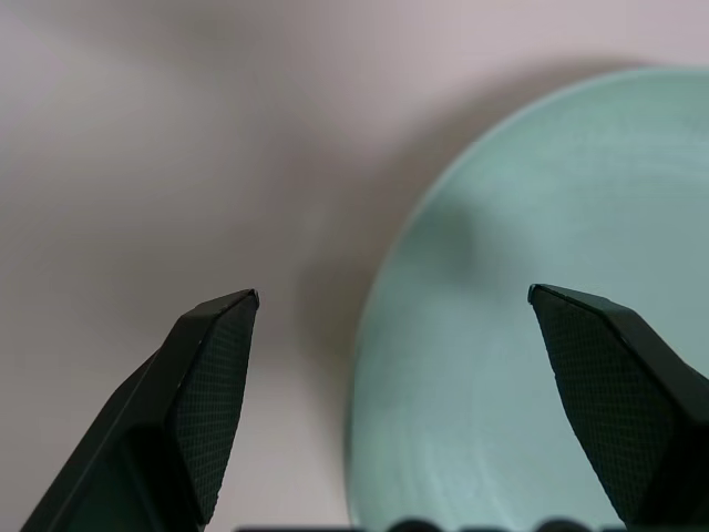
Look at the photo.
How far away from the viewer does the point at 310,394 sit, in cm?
12.3
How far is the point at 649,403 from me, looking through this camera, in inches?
2.6
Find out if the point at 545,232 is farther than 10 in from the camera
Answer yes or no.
no
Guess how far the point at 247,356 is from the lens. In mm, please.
96
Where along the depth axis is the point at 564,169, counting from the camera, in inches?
5.4
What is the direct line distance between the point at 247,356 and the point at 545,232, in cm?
9.8
